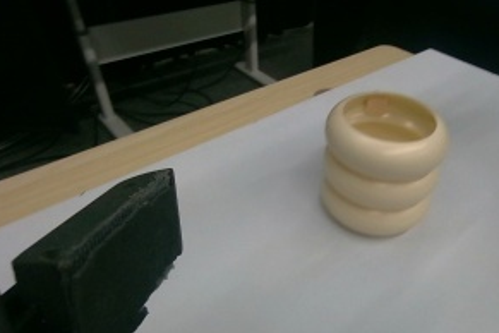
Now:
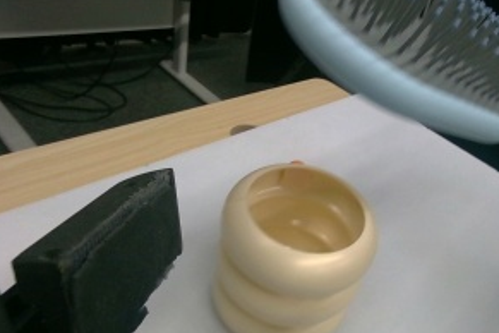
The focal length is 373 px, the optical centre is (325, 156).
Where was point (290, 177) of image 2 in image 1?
[372, 105]
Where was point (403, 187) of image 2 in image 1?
[473, 123]
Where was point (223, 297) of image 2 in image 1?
[331, 197]
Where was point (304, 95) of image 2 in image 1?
[372, 60]
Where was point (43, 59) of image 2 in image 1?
[141, 75]
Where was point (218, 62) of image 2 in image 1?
[285, 57]
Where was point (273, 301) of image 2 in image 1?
[370, 187]
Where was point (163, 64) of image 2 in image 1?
[237, 65]
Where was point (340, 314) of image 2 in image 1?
[424, 207]
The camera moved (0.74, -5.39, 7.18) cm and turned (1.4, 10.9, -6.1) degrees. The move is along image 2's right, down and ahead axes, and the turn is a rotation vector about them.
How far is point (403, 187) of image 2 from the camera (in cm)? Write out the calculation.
Same point in image 1: (473, 123)
Lens distortion: small
Without the rotation = (473, 123) rotated by (-1.4, -10.9, 6.1) degrees = (398, 145)
Disparity in y = 145 - 187 = -42 px
Pixels from centre = 145 - 156 = -11 px
Depth = (focal length · move down - pixels from centre · move ahead) / disparity = (373 · (-5.39) - (-11) · 7.18) / (-42) = (-2010.47 - (-78.98)) / (-42) = -1931.49 / (-42) = 46.0 cm
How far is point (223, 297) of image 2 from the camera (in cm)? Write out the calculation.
Same point in image 1: (331, 197)
Lens distortion: small
Without the rotation = (331, 197) rotated by (-1.4, -10.9, 6.1) degrees = (254, 204)
Disparity in y = 204 - 297 = -93 px
Pixels from centre = 204 - 156 = 48 px
Depth = (focal length · move down - pixels from centre · move ahead) / disparity = (373 · (-5.39) - 48 · 7.18) / (-93) = (-2010.47 - 344.64) / (-93) = -2355.11 / (-93) = 25.3 cm
